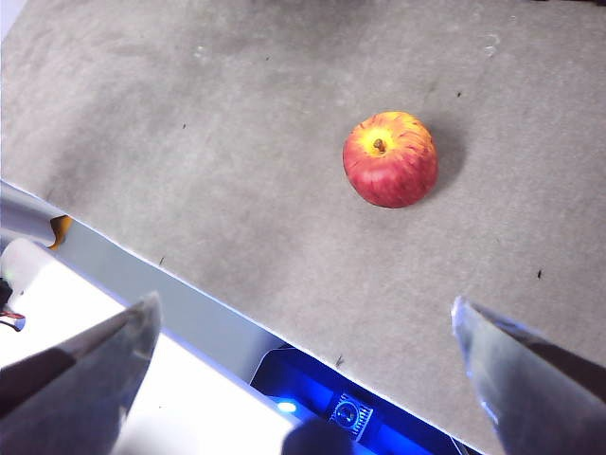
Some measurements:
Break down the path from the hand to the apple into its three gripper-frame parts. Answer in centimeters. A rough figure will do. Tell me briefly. 6cm to the right, 1cm up and 19cm forward to reach the apple.
